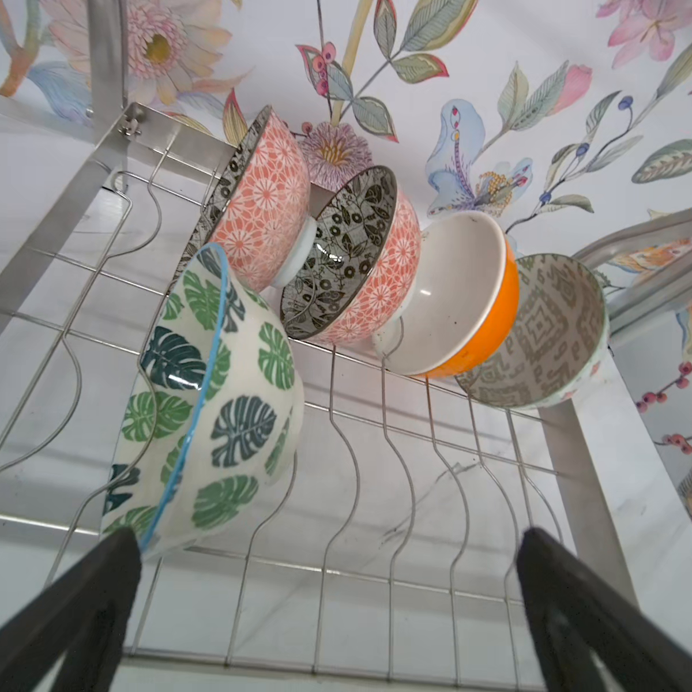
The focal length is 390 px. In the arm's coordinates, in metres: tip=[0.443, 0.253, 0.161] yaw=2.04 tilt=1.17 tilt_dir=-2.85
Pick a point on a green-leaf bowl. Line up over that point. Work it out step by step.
Green-leaf bowl: at (217, 406)
Going straight down, the gripper lands at: (224, 606)
Error right in the image ≈ -0.032 m
Error up in the image ≈ 0.033 m
Image right, in the arm's axes = (cos(yaw), sin(yaw)) = (cos(2.04), sin(2.04)) = (-0.452, 0.892)
Image up, in the arm's axes = (-sin(yaw), cos(yaw)) = (-0.892, -0.452)
Move = error right * image right + error up * image up = -0.032 * (-0.452, 0.892) + 0.033 * (-0.892, -0.452) = (-0.015, -0.043) m
Goal = tip + move = (0.443, 0.253) + (-0.015, -0.043) = (0.428, 0.210) m
Distance to move = sqrt((-0.015)^2 + (-0.043)^2) = 0.046 m
Lined up already (within 0.02 m)? 0.046 >= 0.02, so no
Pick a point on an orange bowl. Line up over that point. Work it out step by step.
Orange bowl: at (464, 300)
Going straight down, the gripper lands at: (224, 606)
Error right in the image ≈ 0.104 m
Error up in the image ≈ 0.146 m
Image right, in the arm's axes = (cos(yaw), sin(yaw)) = (cos(2.04), sin(2.04)) = (-0.452, 0.892)
Image up, in the arm's axes = (-sin(yaw), cos(yaw)) = (-0.892, -0.452)
Move = error right * image right + error up * image up = 0.104 * (-0.452, 0.892) + 0.146 * (-0.892, -0.452) = (-0.177, 0.027) m
Goal = tip + move = (0.443, 0.253) + (-0.177, 0.027) = (0.266, 0.280) m
Distance to move = sqrt((-0.177)^2 + 0.027^2) = 0.179 m
Lined up already (within 0.02 m)? 0.179 >= 0.02, so no
